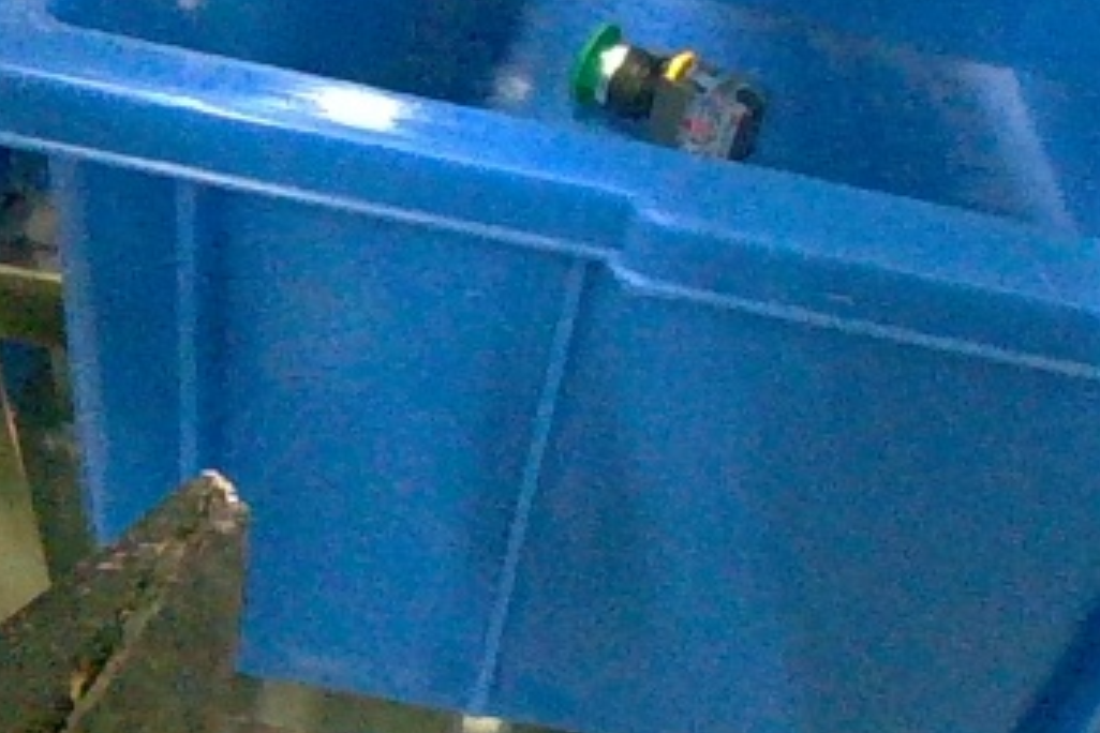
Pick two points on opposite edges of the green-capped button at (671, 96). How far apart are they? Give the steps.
Physical span ≈ 8.1 cm
Endpoints: (577, 65), (757, 125)
Span in pixels = √((757 - 577)² + (125 - 65)²) = 190 px
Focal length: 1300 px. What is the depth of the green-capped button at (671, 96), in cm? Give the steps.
Depth = focal length · physical span / span in pixels = 1300 · 8.1 / 190 = 55.4 cm
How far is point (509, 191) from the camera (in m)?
0.21
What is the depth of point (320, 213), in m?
0.22
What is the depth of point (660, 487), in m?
0.25
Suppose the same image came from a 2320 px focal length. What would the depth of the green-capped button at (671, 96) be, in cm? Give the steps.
Depth = focal length · physical span / span in pixels = 2320 · 8.1 / 190 = 98.9 cm
